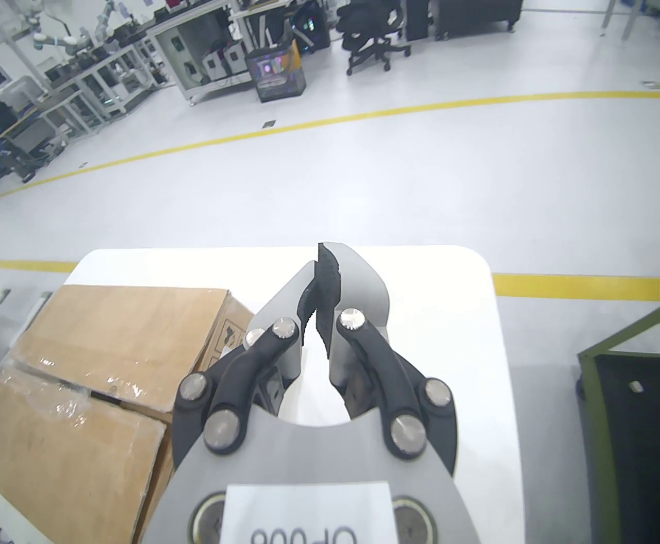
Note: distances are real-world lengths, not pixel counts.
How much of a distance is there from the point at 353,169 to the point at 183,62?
113.46 inches

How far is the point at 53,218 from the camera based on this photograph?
232.0 centimetres

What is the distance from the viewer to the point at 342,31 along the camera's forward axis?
2.328 m

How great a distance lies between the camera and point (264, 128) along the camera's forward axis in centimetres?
218.4

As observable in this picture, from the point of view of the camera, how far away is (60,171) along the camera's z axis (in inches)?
122.09

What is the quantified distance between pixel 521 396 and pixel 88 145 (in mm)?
5187

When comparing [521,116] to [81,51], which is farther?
[81,51]

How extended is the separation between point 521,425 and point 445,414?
0.956 metres

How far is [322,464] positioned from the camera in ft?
0.172

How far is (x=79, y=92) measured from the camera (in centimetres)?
325.0

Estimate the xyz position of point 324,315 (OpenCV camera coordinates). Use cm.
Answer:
(0.3, 2.3, 11.2)

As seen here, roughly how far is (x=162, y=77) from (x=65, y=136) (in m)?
1.862

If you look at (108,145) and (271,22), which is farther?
(108,145)

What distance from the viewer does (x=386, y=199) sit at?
1.330m

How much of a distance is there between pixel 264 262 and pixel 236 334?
0.260 m

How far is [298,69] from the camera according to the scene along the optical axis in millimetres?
2335

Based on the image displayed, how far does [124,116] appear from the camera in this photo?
370.4cm

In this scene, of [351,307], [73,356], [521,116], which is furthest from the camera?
[521,116]

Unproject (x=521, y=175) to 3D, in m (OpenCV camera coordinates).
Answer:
(1.047, -0.458, 1.190)

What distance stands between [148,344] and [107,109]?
16.958 ft

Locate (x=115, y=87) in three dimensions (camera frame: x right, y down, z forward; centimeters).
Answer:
(-305.5, -270.0, 351.4)

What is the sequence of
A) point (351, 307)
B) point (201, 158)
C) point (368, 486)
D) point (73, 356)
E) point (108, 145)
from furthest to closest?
point (108, 145), point (201, 158), point (73, 356), point (351, 307), point (368, 486)

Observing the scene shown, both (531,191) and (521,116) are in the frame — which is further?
(521,116)
